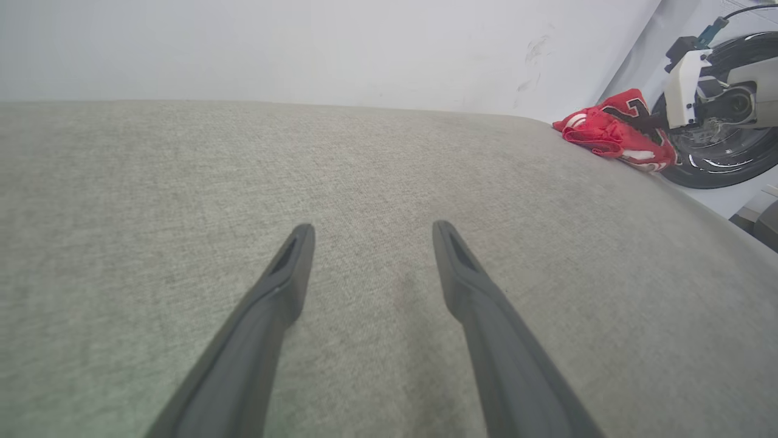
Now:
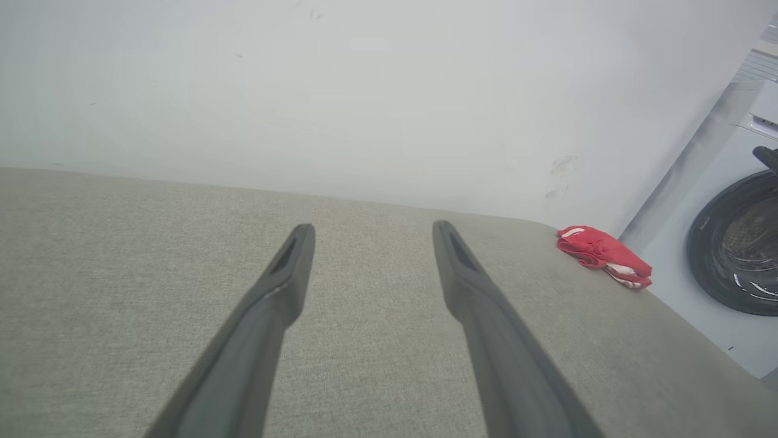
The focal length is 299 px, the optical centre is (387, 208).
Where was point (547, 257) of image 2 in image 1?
[567, 149]
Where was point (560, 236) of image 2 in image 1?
[564, 126]
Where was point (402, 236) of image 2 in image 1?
[393, 141]
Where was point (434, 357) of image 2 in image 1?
hidden
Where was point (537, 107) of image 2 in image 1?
out of view
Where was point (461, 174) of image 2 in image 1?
[431, 64]
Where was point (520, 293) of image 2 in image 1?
[574, 198]
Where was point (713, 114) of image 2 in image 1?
out of view
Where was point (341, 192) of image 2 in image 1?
[276, 101]
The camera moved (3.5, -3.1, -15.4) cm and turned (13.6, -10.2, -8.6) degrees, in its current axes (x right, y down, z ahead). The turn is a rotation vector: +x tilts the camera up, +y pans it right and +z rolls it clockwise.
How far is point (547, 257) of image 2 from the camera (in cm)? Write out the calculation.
Match in image 1: (567, 149)
Lens distortion: small
Without the rotation = (567, 149) rotated by (-13.6, 10.2, 8.6) degrees = (650, 253)
Parallax in x = 650 - 547 = 103 px
Pixels from centre = 650 - 387 = 263 px
Depth = (focal length × move right - pixels from centre × move ahead) / parallax = (299 × 3.5 - 263 × (-15.4)) / 103 = (1046.5 - (-4050.2)) / 103 = 5096.7 / 103 = 49.5 cm
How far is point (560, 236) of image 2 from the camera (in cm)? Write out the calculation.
Match in image 1: (564, 126)
Lens distortion: small
Without the rotation = (564, 126) rotated by (-13.6, 10.2, 8.6) degrees = (645, 227)
Parallax in x = 645 - 560 = 85 px
Pixels from centre = 645 - 387 = 258 px
Depth = (focal length × move right - pixels from centre × move ahead) / parallax = (299 × 3.5 - 258 × (-15.4)) / 85 = (1046.5 - (-3973.2)) / 85 = 5019.7 / 85 = 59.1 cm
